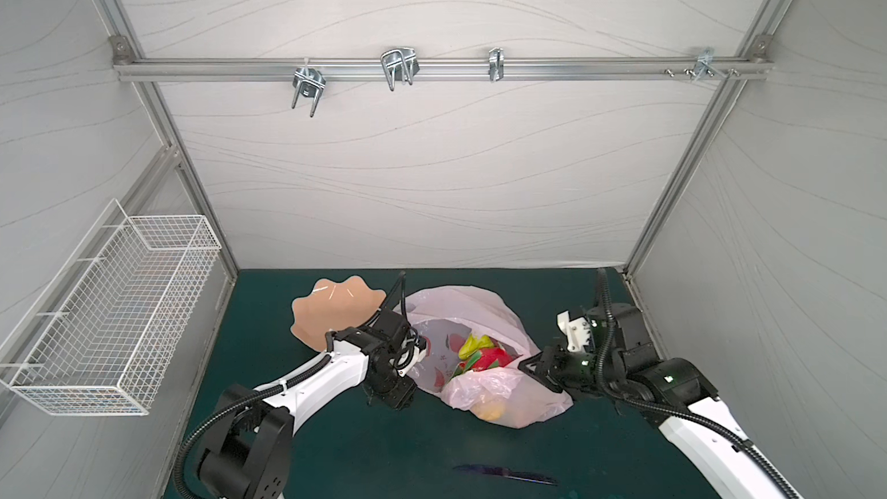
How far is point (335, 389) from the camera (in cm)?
57.9
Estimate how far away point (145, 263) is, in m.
0.80
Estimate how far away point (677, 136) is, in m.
0.96
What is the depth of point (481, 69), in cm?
81.2
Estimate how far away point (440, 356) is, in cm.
104.4
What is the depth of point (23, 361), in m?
0.57
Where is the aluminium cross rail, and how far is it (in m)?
(379, 67), 0.689 m
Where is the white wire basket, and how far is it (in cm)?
(98, 338), 69.3 cm
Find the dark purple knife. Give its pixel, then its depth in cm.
(518, 475), 87.2 cm
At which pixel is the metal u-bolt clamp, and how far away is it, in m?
(309, 80), 0.808 m
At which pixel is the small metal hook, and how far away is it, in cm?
(496, 67), 80.9 cm
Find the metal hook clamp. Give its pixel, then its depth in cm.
(400, 64), 79.3 cm
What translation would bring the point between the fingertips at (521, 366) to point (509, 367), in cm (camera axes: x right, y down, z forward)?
-1.9, 0.2, 1.0
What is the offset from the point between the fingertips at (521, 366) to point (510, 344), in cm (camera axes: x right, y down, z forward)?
-1.4, -3.8, 2.0
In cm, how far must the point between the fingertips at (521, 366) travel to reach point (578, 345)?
11.0
